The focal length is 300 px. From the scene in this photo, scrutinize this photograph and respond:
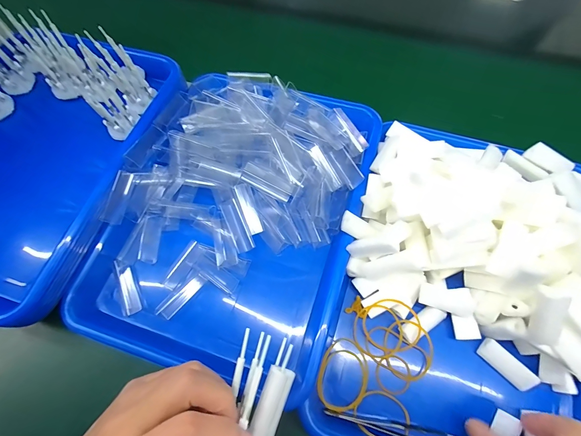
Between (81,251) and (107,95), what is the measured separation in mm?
209

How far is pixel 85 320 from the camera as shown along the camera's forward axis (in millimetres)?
293

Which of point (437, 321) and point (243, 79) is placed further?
point (243, 79)

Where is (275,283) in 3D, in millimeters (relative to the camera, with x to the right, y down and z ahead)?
(-15, 68, 314)

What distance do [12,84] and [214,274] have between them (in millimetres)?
355

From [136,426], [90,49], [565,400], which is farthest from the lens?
[90,49]

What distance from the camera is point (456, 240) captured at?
249mm

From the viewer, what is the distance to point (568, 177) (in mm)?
314

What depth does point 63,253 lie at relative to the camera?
28.7cm

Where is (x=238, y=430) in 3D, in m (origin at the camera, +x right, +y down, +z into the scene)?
(-0.031, 0.127, 0.181)

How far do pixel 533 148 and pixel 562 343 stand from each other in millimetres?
199

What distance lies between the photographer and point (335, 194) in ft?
1.10

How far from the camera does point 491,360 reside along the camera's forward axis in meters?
0.28

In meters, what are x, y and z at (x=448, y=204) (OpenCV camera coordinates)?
(0.129, -0.011, 0.247)

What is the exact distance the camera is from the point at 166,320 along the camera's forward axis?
0.30m

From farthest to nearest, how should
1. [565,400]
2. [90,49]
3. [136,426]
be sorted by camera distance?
[90,49] → [565,400] → [136,426]

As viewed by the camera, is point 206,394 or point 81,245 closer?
point 206,394

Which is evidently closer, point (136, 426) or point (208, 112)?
point (136, 426)

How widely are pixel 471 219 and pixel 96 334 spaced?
354 millimetres

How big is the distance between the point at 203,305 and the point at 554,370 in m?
0.32

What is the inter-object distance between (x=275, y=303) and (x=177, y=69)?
30.2cm

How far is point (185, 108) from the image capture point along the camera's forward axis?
14.24 inches

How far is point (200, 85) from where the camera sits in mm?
370
